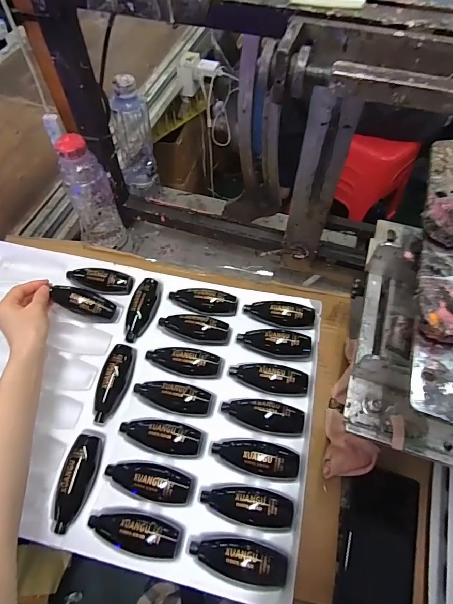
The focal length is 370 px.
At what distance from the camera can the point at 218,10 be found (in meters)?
0.343

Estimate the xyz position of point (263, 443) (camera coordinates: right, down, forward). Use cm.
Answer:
(4.5, 17.4, 45.4)

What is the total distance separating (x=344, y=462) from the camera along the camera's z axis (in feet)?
1.470

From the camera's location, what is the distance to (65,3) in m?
0.394

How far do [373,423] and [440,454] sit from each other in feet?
0.155

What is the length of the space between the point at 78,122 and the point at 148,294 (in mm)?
257

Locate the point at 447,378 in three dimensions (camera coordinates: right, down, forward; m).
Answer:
(0.112, 0.039, 0.187)

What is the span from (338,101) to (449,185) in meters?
0.165

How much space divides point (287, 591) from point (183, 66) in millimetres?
1206

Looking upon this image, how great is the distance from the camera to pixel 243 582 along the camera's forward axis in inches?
15.25

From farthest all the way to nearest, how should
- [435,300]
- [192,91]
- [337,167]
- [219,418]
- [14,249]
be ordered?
1. [192,91]
2. [14,249]
3. [219,418]
4. [337,167]
5. [435,300]

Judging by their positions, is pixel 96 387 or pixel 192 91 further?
pixel 192 91

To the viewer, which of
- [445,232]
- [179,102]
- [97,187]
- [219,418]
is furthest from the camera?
[179,102]

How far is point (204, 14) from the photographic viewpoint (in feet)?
1.137

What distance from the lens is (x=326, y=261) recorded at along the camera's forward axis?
0.573m

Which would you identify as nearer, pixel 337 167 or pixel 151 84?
pixel 337 167

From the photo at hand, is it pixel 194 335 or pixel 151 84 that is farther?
pixel 151 84

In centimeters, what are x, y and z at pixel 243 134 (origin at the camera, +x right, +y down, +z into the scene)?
(2.3, -23.6, 51.6)

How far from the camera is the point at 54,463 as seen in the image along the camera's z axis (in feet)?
1.480

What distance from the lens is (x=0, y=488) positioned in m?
0.349

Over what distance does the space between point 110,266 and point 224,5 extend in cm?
37.7

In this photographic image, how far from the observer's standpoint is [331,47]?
0.327m

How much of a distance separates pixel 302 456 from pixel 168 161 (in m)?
1.160
